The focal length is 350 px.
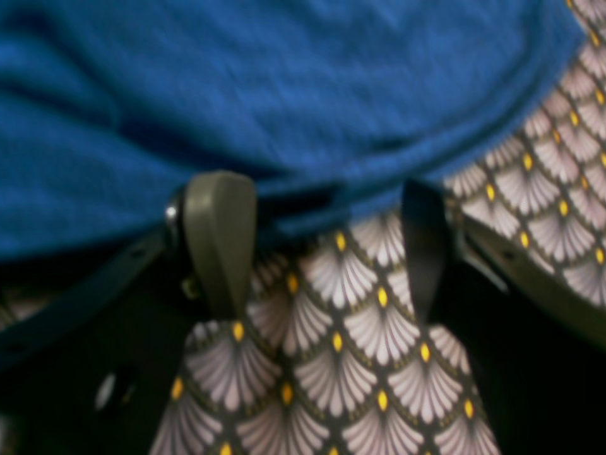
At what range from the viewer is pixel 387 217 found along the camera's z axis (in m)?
0.152

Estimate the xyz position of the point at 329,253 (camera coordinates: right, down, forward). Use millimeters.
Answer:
(12, 11, 144)

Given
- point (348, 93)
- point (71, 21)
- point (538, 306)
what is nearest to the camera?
point (538, 306)

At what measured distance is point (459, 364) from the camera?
143 mm

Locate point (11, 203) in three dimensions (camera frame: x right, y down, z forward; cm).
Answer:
(-9.5, -0.8, 12.0)

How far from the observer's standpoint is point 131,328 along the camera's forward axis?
7.3 centimetres

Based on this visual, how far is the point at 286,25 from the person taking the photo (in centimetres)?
15.6

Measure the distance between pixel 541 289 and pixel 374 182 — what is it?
0.293ft

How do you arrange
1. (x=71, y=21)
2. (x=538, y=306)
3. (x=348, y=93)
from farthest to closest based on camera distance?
(x=348, y=93) > (x=71, y=21) > (x=538, y=306)

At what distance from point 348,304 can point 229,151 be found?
0.251 ft

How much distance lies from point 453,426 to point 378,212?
3.67 inches

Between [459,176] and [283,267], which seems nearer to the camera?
[283,267]

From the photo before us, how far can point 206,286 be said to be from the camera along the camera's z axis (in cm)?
8.8

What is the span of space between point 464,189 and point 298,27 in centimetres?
10.8

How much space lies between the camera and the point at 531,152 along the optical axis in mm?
171

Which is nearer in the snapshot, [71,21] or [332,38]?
[71,21]

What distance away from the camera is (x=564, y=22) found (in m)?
0.187

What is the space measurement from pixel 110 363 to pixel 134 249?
0.027m

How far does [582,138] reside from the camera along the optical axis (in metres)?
0.183

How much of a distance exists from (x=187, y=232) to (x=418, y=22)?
162 millimetres

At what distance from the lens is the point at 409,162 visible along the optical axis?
0.150 m

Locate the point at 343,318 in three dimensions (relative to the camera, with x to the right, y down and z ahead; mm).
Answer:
(17, 37, 139)

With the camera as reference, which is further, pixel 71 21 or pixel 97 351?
pixel 71 21
